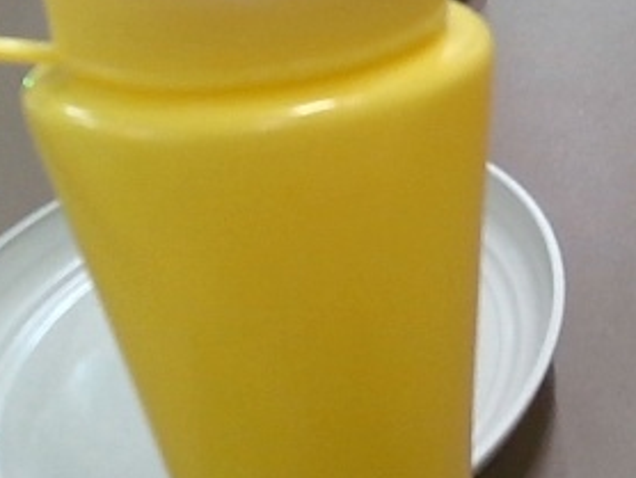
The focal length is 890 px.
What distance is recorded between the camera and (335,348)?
0.285ft

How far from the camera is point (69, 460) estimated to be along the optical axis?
10.07 inches

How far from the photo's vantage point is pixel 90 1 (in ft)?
0.26

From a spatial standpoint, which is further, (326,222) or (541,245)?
(541,245)

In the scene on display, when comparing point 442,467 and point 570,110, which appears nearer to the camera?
point 442,467

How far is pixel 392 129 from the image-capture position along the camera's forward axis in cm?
7.9

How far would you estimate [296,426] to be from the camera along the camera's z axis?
0.09 meters

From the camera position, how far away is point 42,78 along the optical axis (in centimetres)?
9.0

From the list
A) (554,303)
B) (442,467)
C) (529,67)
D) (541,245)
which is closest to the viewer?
(442,467)

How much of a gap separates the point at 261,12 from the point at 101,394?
8.60 inches

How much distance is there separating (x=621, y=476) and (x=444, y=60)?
17.2 cm

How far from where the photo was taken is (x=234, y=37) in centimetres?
7.7

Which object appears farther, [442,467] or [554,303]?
[554,303]

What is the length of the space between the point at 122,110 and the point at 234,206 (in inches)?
0.49

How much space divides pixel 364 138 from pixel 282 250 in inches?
0.49

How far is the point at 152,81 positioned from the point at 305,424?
0.04m

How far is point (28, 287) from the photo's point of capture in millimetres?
315

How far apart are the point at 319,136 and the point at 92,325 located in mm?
239

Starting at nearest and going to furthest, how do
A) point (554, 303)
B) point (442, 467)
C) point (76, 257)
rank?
point (442, 467) < point (554, 303) < point (76, 257)

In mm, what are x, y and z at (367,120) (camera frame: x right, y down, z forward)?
(4, -10, 78)

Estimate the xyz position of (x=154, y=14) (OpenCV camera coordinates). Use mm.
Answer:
(-13, -19, 77)

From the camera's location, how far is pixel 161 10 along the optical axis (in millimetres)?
76

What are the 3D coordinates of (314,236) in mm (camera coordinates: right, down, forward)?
(0, 0, 81)
